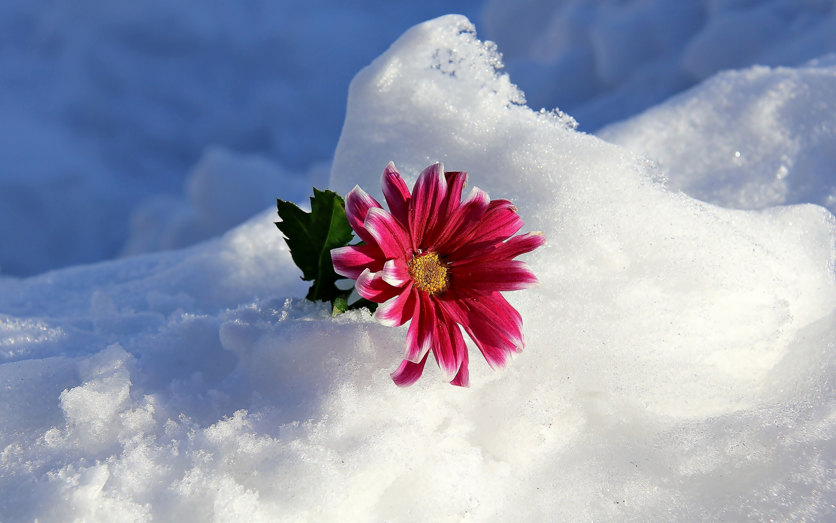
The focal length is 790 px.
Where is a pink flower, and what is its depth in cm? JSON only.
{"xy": [440, 269], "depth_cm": 24.7}
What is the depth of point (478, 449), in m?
0.255
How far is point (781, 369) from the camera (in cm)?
29.6
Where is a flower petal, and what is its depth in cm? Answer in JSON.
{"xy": [506, 248], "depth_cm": 24.5}
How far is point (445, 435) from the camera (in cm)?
25.3
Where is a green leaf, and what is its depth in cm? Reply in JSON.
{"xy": [316, 240], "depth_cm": 26.4}
